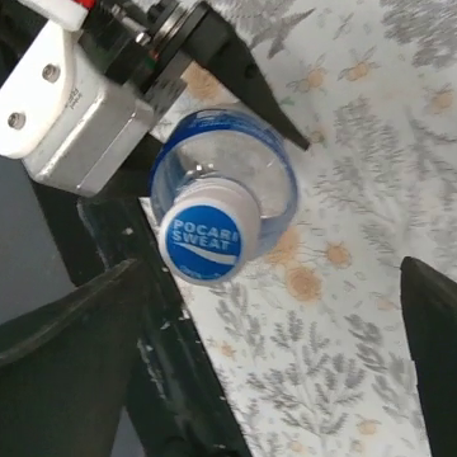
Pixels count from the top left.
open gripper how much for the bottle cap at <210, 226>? 3.5cm
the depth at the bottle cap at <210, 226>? 15.2cm
